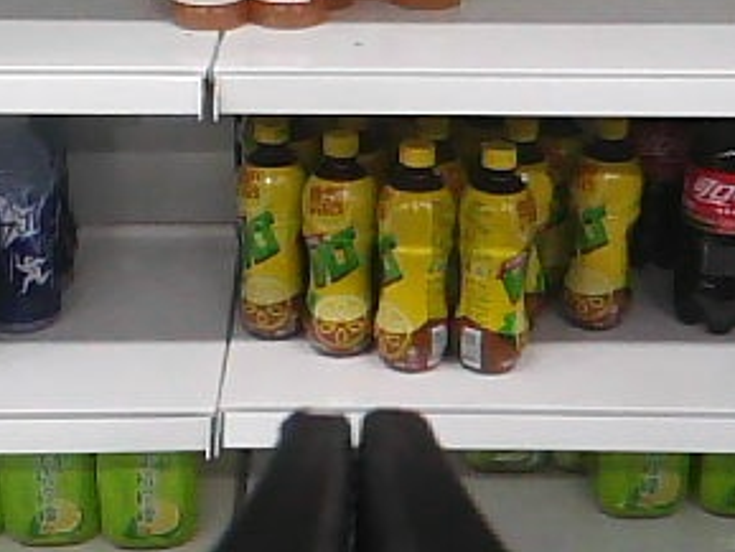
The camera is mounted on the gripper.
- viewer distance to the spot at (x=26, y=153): 1121mm
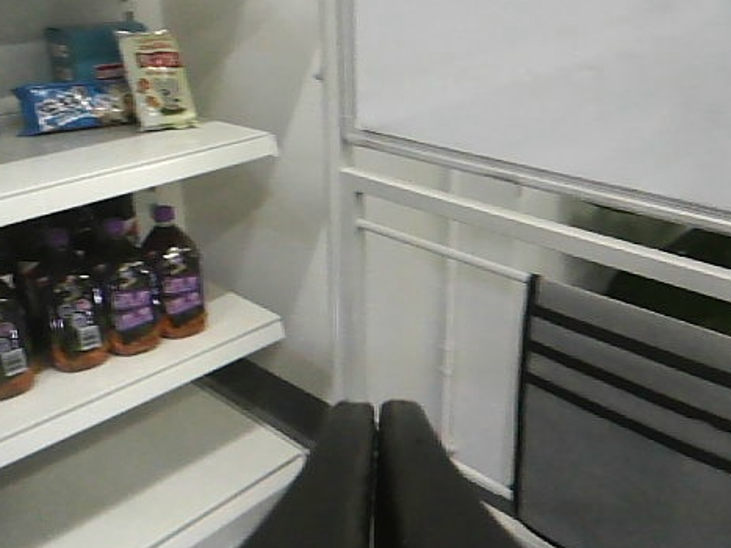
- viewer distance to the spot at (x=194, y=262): 1175mm
